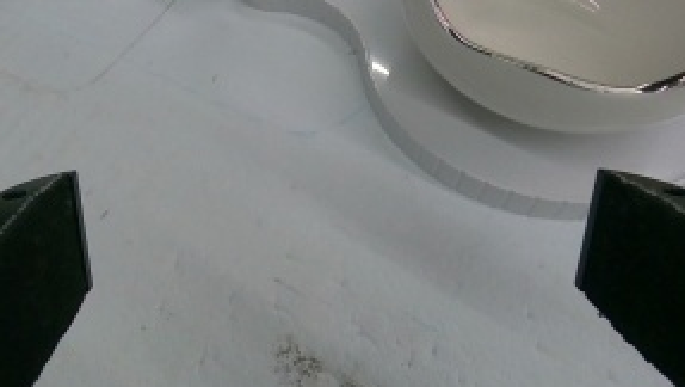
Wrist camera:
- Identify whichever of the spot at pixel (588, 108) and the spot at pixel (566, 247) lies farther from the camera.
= spot at pixel (566, 247)
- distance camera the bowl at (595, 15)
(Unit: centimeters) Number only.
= 24.3
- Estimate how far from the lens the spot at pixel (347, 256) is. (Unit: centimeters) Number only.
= 21.6
